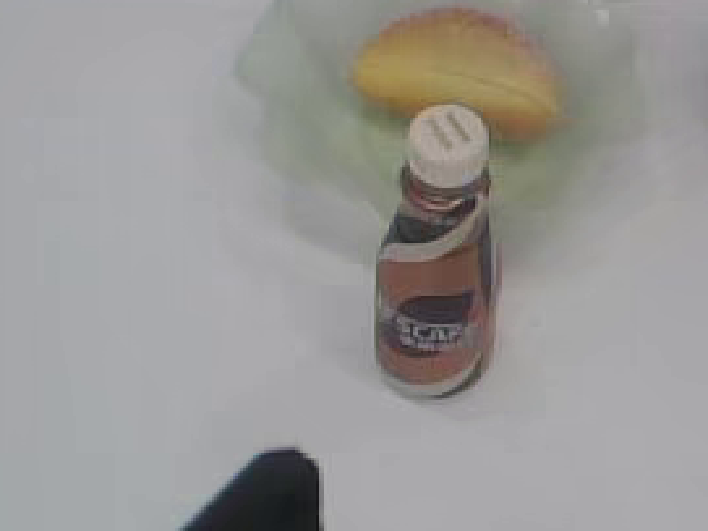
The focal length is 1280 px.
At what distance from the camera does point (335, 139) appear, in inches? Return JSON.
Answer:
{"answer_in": 27.9}
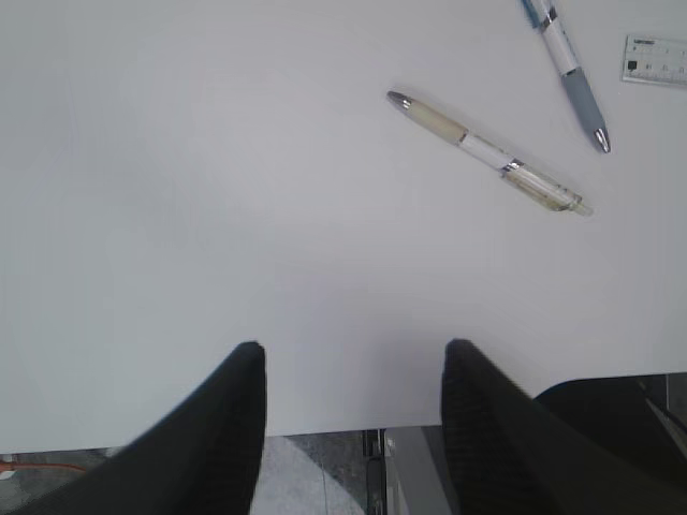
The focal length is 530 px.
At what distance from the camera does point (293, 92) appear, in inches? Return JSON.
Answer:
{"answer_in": 13.2}
